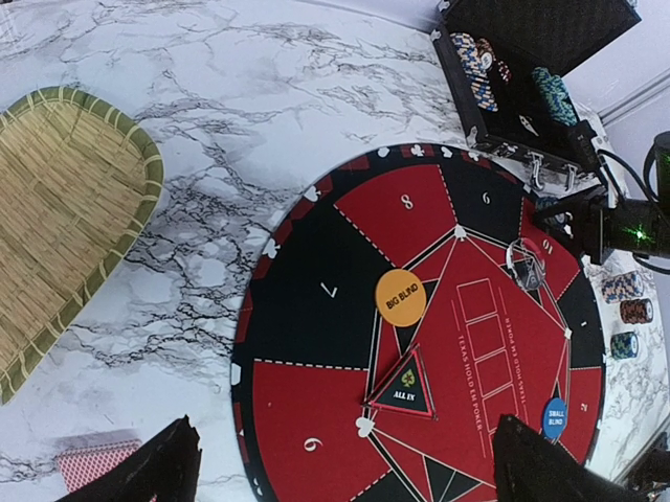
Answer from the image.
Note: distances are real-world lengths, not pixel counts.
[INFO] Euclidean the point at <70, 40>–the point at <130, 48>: 0.074 m
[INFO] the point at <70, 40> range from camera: 0.237 m
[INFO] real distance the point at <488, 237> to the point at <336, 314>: 0.192 m
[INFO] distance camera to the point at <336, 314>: 0.268 m
